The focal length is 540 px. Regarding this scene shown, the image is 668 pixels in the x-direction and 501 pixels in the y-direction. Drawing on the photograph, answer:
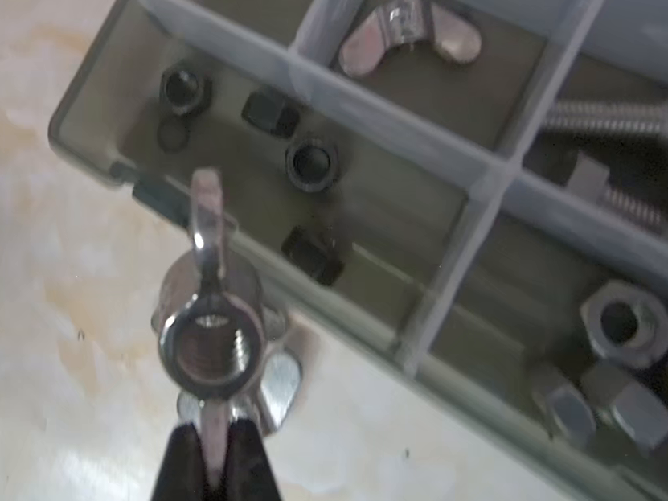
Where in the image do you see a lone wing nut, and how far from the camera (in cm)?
(406,18), 20.5 cm

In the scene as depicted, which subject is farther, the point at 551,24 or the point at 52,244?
the point at 52,244

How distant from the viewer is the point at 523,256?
0.714 feet

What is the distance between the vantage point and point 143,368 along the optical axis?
0.23m

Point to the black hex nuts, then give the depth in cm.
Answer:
(307, 166), 21.6 cm

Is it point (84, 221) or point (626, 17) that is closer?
point (626, 17)

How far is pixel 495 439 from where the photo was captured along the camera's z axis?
17.3cm

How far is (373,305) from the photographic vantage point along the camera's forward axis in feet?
0.72

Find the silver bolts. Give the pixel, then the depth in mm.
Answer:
(633,119), 201 mm

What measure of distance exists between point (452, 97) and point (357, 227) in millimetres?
61

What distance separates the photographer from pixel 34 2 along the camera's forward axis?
23.8 cm

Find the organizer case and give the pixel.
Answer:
[99,153]

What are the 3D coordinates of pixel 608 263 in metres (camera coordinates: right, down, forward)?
(0.089, 0.002, 0.208)

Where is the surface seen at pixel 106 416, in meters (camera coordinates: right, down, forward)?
(-0.098, 0.066, 0.229)

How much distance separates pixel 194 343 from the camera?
93mm

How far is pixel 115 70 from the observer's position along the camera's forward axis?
7.94 inches

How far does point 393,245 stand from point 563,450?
8.1 centimetres

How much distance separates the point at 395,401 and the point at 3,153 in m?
0.20

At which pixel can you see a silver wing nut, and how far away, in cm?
(206, 344), 9.3 cm

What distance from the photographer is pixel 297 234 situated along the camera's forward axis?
8.13 inches

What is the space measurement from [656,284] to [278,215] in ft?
0.42

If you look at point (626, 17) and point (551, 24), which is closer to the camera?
point (626, 17)
